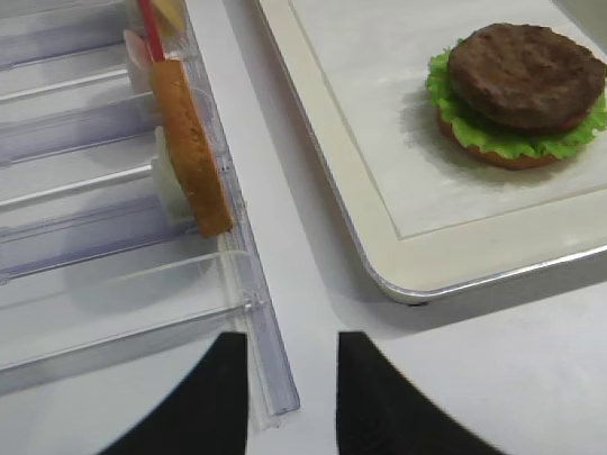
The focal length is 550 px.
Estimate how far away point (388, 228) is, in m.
0.362
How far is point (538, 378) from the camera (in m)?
0.313
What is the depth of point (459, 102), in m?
0.393
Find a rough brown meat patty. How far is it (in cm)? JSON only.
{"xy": [524, 75], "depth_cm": 38.2}
